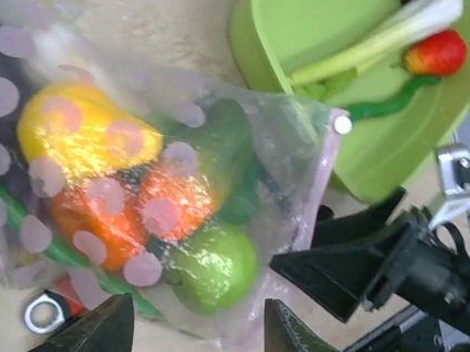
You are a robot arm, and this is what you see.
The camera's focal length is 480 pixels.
whats the distance gripper tips -> the green apple
I need it in centimetres. Format: JSON
=> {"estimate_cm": 22.3}
how far do I still have to push forward to be even with the orange ball
I need it in centimetres. Format: JSON
=> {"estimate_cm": 15.8}
Where does the orange ball sit laterally compared with the fingertips (centimetres)? Format: JSON Positive means left.
=> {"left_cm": 2.0}
